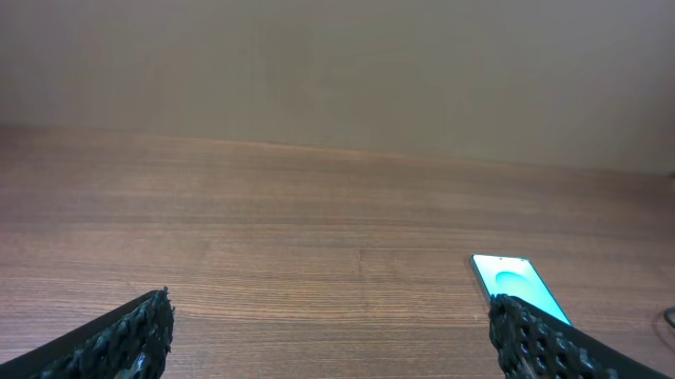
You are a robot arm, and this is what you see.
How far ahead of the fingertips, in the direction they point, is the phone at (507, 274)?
Moving straight along its axis, the tool tip reaches the level of the phone at (507, 274) after 22.4 cm.
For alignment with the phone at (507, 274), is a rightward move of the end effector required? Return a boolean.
True
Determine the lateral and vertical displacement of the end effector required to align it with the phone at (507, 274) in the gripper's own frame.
In the gripper's own frame, pointing the fingers straight at the phone at (507, 274) calls for a shift of 18.6 cm right and 17.4 cm down.
